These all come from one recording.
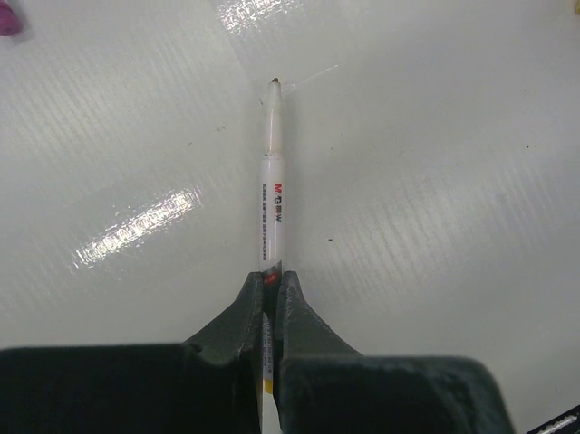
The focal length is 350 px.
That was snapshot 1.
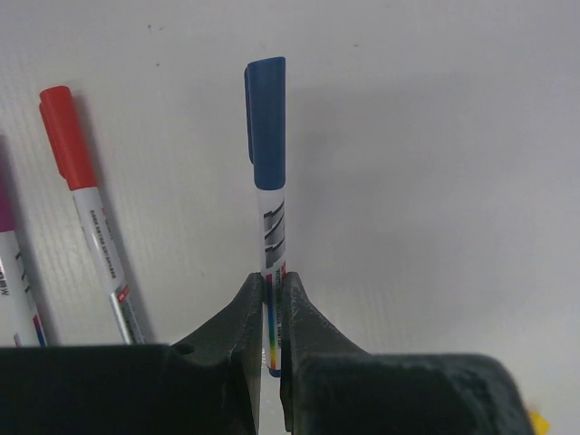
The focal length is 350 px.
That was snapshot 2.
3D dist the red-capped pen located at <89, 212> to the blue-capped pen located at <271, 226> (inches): 3.2
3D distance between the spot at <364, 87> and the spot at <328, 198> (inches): 2.3
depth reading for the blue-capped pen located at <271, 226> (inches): 4.9
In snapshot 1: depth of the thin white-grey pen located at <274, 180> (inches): 5.4
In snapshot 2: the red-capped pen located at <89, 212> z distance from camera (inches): 5.8
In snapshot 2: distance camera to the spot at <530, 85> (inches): 7.7
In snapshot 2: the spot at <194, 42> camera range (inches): 6.2
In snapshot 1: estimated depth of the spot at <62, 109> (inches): 5.6
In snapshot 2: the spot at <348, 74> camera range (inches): 6.9
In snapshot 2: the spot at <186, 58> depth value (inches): 6.2
